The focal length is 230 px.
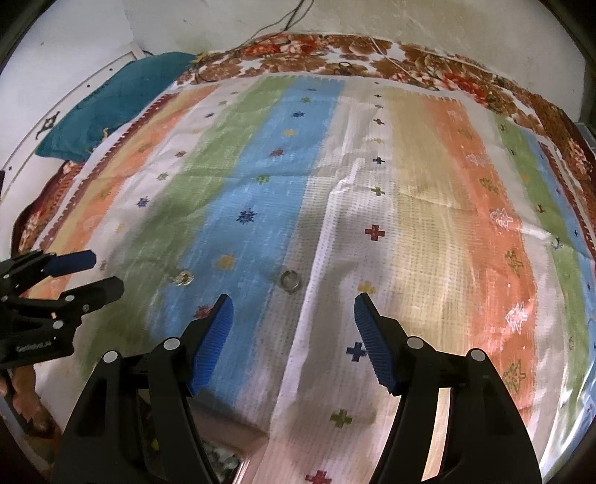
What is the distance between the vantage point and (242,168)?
30.0 centimetres

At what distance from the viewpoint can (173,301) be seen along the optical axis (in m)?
0.205

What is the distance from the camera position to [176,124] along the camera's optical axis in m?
0.411

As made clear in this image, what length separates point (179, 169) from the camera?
0.323 m

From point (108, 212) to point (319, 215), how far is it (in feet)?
1.143

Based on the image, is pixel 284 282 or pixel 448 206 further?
pixel 448 206

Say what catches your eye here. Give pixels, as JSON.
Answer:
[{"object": "dull silver ring", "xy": [289, 280]}]

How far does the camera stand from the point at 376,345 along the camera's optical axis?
8.4cm

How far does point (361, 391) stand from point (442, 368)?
0.106 metres

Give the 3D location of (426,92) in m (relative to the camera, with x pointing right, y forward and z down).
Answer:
(0.322, 0.411, -0.378)

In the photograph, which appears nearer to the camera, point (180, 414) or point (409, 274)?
point (180, 414)

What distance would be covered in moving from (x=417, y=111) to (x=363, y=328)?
0.442 metres

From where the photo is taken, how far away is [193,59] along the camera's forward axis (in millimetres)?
628

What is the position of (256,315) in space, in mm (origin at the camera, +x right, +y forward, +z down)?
(-36, 193, 63)

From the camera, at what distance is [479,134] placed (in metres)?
0.319

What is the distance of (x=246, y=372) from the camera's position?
16.7cm

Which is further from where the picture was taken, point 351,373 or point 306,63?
point 306,63

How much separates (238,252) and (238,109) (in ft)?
1.090
